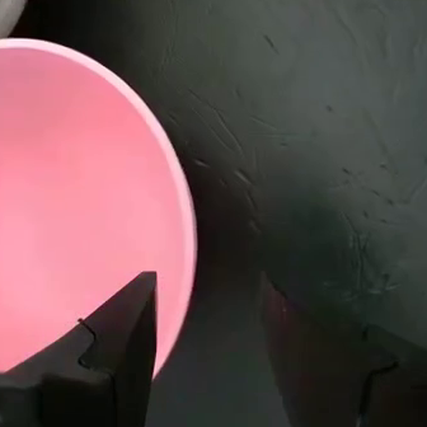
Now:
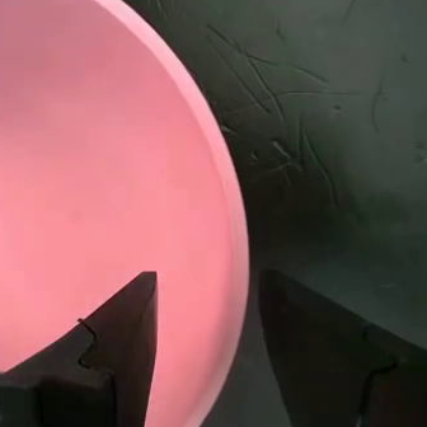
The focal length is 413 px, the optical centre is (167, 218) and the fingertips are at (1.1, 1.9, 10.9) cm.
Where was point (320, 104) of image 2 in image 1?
[270, 142]
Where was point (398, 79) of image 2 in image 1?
[326, 122]
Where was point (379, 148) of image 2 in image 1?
[316, 173]
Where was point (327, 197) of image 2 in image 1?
[280, 212]
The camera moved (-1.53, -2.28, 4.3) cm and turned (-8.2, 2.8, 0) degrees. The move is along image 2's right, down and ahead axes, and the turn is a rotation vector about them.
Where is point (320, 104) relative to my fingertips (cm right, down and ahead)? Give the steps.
Match in image 1: (270, 142)
Lens distortion: small
Corrected for the turn = (270, 142) rotated by (8.2, -2.8, 0) degrees = (252, 80)
Parallax in x = 252 − 320 = -68 px
Pixels from centre = 252 − 167 = 85 px
Depth = (focal length × move right − pixels from centre × move ahead) / parallax = (413 × (-1.53) − 85 × 4.3) / (-68) = (-631.89 − 365.5) / (-68) = -997.39 / (-68) = 14.7 cm
Right of the camera = (x − centre x) × depth / focal length = (320 − 167) × 14.7 / 413 = 5.4 cm
Down from the camera = (y − centre y) × depth / focal length = (104 − 218) × 14.7 / 413 = -4.1 cm
From the fingertips = (right, down, depth) − fingertips = (5.4, -4.1, 14.7) − (1.1, 1.9, 10.9) = (4.3, -6.0, 3.8) cm
Between the fingers? no
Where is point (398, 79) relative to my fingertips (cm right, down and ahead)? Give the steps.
Match in image 1: (326, 122)
Lens distortion: small
Corrected for the turn = (326, 122) rotated by (8.2, -2.8, 0) degrees = (310, 59)
Parallax in x = 310 − 398 = -88 px
Pixels from centre = 310 − 167 = 143 px
Depth = (focal length × move right − pixels from centre × move ahead) / parallax = (413 × (-1.53) − 143 × 4.3) / (-88) = (-631.89 − 614.9) / (-88) = -1246.79 / (-88) = 14.2 cm
Right of the camera = (x − centre x) × depth / focal length = (398 − 167) × 14.2 / 413 = 7.9 cm
Down from the camera = (y − centre y) × depth / focal length = (79 − 218) × 14.2 / 413 = -4.8 cm
From the fingertips = (right, down, depth) − fingertips = (7.9, -4.8, 14.2) − (1.1, 1.9, 10.9) = (6.8, -6.7, 3.3) cm
Between the fingers? no
